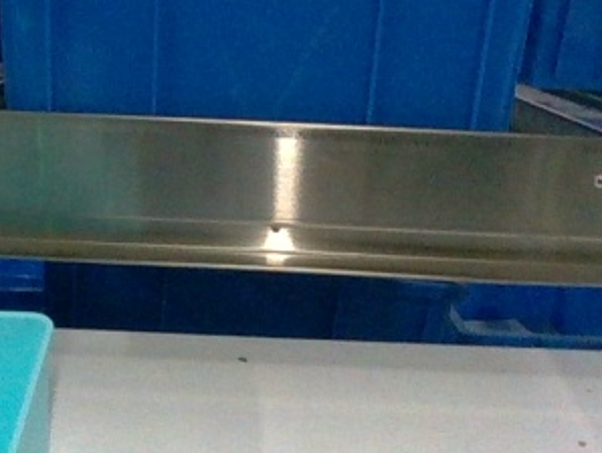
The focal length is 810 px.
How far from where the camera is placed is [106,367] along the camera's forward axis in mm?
556

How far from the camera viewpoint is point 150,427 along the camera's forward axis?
50.6 cm

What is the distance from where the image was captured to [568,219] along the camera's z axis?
55.8 centimetres

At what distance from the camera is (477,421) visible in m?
0.56

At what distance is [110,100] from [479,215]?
0.822 feet

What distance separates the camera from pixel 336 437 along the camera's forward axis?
1.711ft

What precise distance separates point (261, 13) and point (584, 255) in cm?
26.9

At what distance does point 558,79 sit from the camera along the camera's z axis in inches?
39.07

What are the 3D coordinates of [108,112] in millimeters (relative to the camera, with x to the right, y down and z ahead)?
(-124, -73, 516)

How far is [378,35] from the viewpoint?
0.52 metres

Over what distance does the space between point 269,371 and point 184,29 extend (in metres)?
0.24

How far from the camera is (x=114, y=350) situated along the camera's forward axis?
1.889 ft

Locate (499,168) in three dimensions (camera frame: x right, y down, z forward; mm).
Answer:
(124, -35, 535)

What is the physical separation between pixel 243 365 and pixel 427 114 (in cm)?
21.3

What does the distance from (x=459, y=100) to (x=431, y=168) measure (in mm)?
49

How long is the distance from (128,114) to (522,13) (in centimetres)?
25.1

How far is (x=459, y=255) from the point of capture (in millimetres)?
561

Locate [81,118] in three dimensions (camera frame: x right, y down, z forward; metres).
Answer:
(-0.136, -0.067, 0.497)
